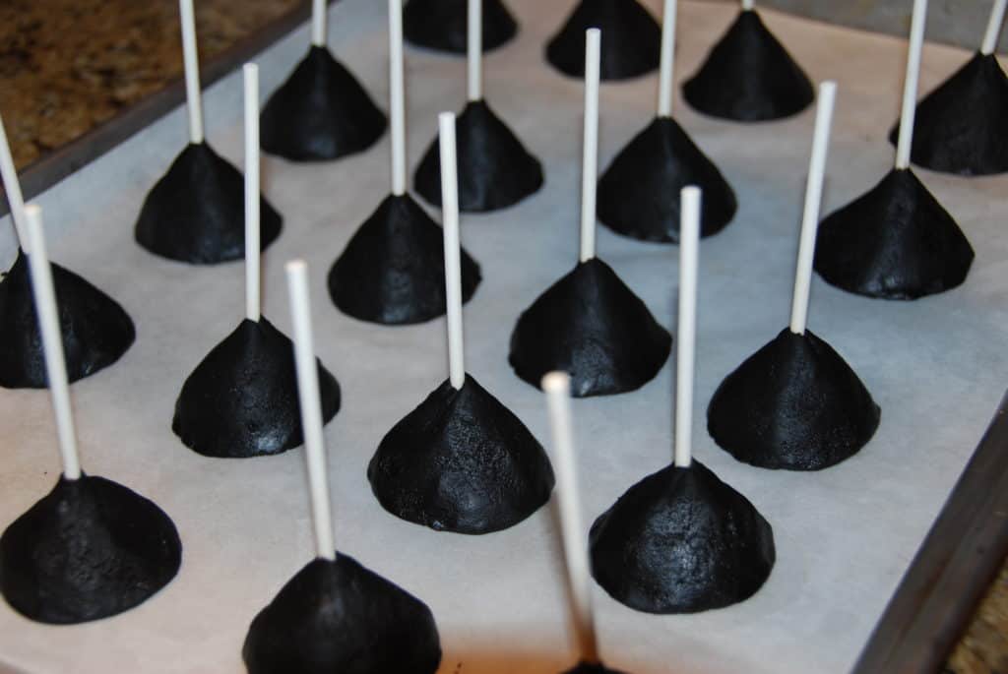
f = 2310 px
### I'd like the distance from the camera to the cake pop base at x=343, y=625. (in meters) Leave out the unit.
0.519

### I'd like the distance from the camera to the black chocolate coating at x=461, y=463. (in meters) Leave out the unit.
0.579

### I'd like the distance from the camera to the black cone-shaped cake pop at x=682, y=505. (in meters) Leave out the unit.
0.548

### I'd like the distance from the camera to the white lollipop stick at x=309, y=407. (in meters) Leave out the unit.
0.479

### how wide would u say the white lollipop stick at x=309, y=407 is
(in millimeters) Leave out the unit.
4

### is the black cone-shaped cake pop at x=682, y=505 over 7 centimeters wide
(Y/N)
N.

